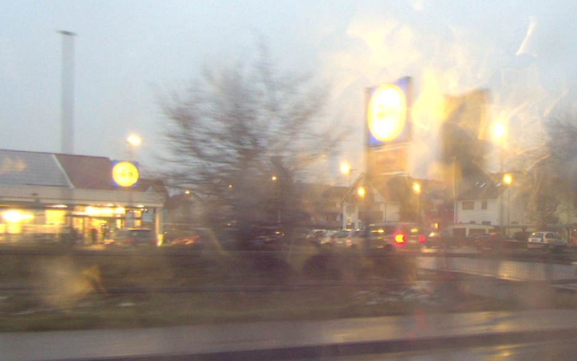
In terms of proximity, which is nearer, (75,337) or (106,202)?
(75,337)

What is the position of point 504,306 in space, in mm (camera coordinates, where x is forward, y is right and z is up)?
(11303, 4190, -2334)

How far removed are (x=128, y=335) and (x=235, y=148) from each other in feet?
31.2

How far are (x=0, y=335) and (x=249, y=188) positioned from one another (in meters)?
8.72

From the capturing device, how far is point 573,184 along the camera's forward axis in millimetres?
23560

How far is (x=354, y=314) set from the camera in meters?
10.1

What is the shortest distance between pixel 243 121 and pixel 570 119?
54.7 ft

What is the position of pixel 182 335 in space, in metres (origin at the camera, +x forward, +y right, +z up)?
(8.19, -1.44, -2.03)

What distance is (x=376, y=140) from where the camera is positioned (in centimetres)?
2003

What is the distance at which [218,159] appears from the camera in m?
17.5

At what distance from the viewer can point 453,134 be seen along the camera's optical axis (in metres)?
11.7

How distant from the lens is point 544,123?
2774 cm

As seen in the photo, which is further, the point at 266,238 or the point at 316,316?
the point at 266,238

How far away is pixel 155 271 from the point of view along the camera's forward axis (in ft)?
53.1

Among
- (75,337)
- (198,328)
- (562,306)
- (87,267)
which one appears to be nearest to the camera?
(75,337)

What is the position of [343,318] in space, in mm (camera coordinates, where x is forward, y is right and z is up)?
(9685, 905, -2171)

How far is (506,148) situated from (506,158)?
52cm

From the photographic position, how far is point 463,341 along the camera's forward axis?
8648mm

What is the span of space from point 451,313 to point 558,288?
5896 mm

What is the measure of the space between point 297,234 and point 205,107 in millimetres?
4372

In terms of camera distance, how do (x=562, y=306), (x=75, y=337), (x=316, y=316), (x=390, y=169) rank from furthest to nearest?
(x=390, y=169) → (x=562, y=306) → (x=316, y=316) → (x=75, y=337)

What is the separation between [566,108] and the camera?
89.8ft

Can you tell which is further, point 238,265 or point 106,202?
point 106,202
